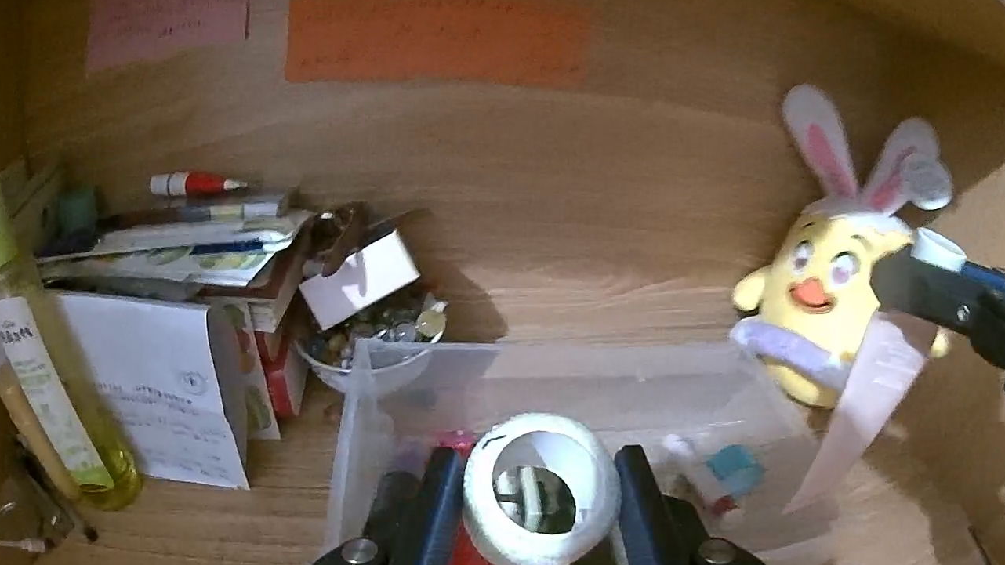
- The white tape roll at (560, 446) — how wide is it in reality? Tell me briefly.
- 1.5 inches
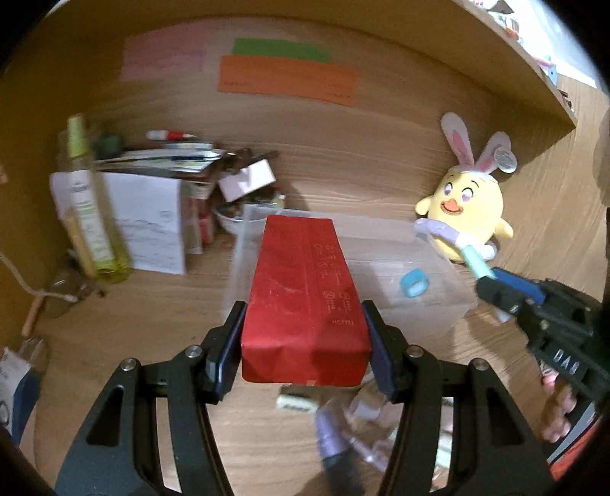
- The red box at (305, 331) — how wide is it in reality? Tell me briefly.
- 2.0 inches
